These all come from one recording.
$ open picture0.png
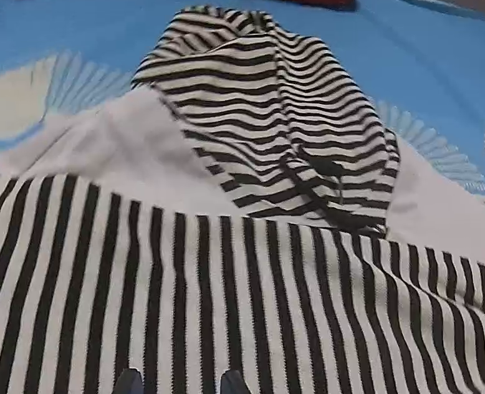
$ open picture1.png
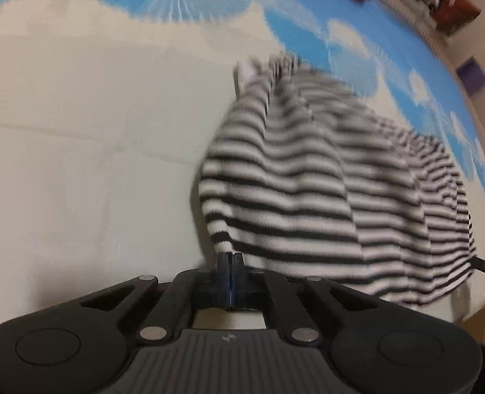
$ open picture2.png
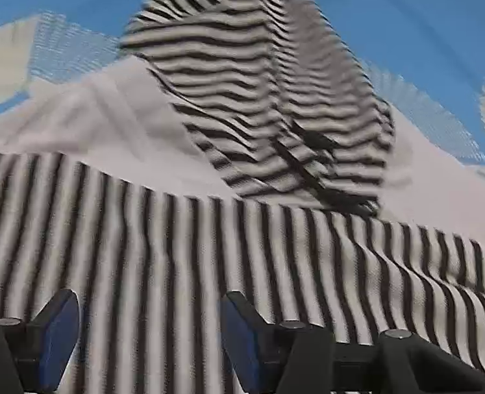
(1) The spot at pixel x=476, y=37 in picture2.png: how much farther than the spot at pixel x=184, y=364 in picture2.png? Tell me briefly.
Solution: Something like 0.414 m.
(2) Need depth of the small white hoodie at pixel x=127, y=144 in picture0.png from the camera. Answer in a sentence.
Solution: That's 0.336 m.
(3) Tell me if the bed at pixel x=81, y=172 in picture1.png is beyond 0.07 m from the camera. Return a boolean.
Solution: true
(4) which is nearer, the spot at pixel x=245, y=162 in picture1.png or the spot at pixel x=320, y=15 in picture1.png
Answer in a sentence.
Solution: The spot at pixel x=245, y=162 in picture1.png is nearer.
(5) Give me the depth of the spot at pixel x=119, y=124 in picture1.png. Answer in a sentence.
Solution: I'd estimate 0.205 m.
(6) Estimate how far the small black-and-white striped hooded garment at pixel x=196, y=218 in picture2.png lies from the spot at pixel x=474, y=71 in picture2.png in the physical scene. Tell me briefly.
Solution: About 0.471 m.
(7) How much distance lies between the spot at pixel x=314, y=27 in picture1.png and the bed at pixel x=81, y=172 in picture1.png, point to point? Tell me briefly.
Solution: Best guess: 0.481 m.
